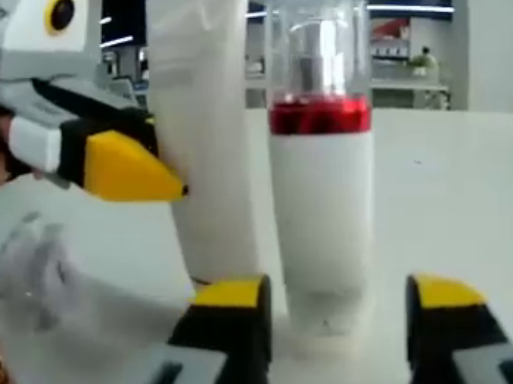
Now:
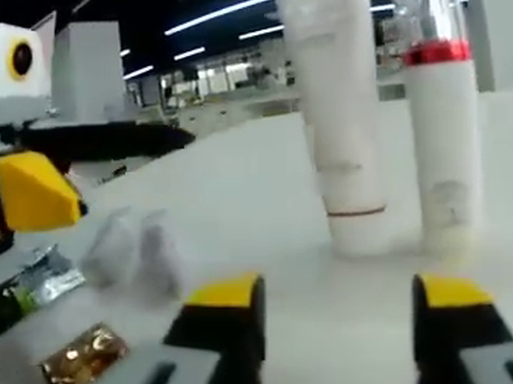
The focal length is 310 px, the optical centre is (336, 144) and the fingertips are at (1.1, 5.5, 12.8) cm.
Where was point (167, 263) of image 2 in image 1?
[45, 289]
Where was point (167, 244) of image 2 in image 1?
[50, 267]
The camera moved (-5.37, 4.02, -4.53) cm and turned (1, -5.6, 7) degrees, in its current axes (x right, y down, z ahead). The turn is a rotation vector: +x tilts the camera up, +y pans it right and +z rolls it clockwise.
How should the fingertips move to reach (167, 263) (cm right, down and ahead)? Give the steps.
In image 1: (45, 289)
Lens distortion: too large to triangulate
Depth by eye ≈ 16.3 cm
Right of the camera ≈ -10.6 cm
Down from the camera ≈ 7.5 cm
From the fingertips = (right, down, depth) − fingertips = (-10.6, 7.5, 16.3) − (1.1, 5.5, 12.8) = (-11.7, 2.0, 3.5) cm
Between the fingers? no
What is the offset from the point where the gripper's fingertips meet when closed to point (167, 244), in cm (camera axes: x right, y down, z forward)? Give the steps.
In image 1: (50, 267)
Lens distortion: too large to triangulate
Depth by eye ≈ 19.1 cm
Right of the camera ≈ -12.2 cm
Down from the camera ≈ 7.3 cm
From the fingertips = (right, down, depth) − fingertips = (-12.2, 7.3, 19.1) − (1.1, 5.5, 12.8) = (-13.3, 1.8, 6.3) cm
Between the fingers? no
